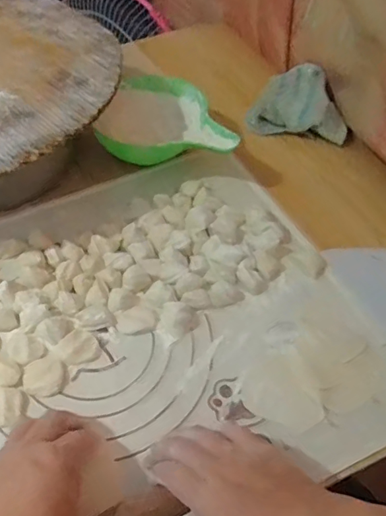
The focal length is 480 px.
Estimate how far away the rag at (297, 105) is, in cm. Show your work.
Opposite edges: (245, 122), (345, 122)
True size ≈ 13.3 cm
Size in the image = 345 − 245 = 100 px
Depth = focal length × true size ÷ size in the image = 480 × 13.3 ÷ 100 = 63.8 cm
